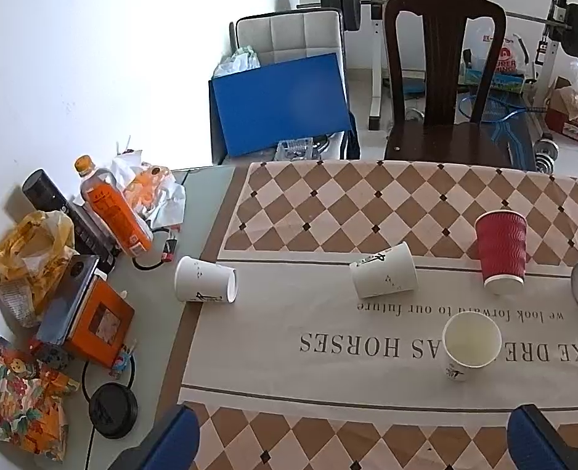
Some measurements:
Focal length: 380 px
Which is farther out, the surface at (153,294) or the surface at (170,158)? the surface at (170,158)
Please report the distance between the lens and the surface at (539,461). 72mm
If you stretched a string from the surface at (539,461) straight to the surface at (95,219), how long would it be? 792mm
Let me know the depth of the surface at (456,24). 1092mm
